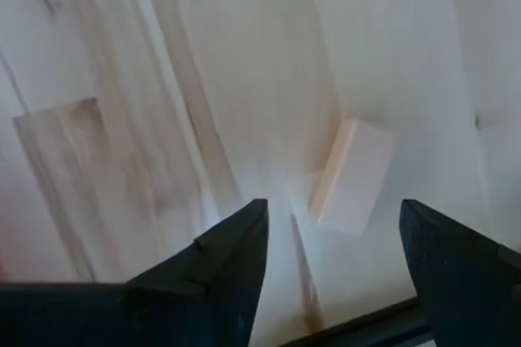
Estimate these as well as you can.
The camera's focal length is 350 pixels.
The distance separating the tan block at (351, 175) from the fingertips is 11.7 cm.
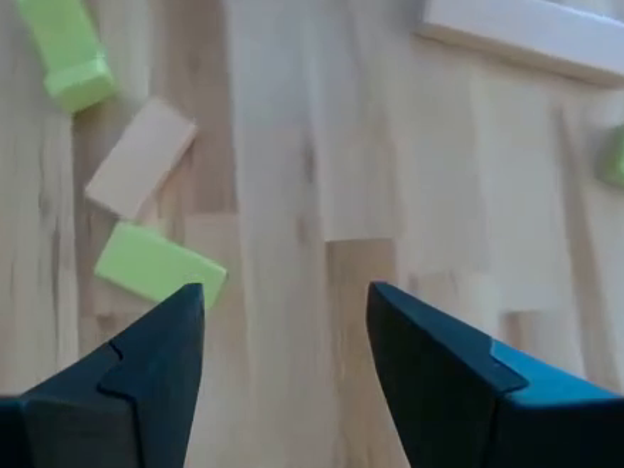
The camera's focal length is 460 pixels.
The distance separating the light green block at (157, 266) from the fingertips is 14.3 cm.
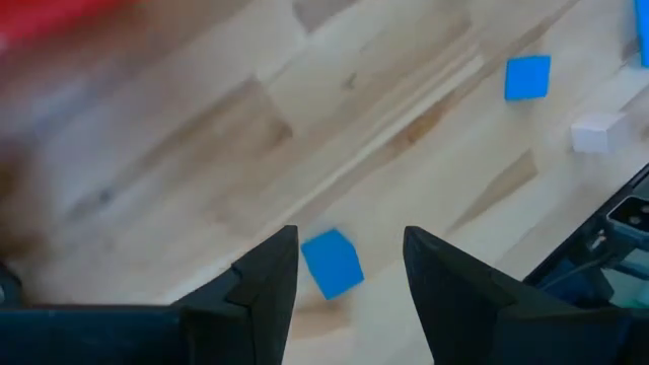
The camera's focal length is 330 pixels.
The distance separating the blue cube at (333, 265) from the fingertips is 13.6 cm.
